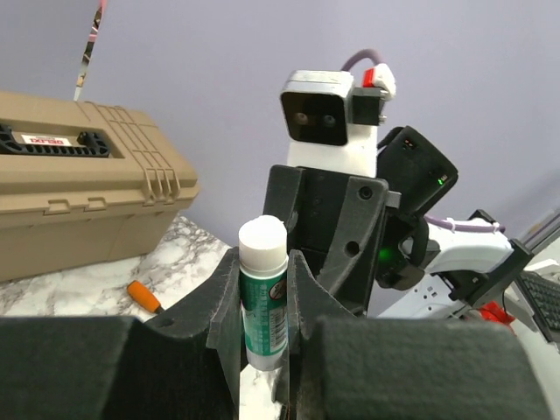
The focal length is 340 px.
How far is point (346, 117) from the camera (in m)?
0.203
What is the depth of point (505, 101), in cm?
64.5
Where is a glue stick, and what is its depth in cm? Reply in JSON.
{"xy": [263, 253], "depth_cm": 11.9}
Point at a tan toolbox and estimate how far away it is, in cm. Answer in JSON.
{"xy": [96, 184], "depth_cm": 47.8}
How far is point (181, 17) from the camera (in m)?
0.707
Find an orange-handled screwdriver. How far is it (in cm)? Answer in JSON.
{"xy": [138, 292], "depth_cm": 59.9}
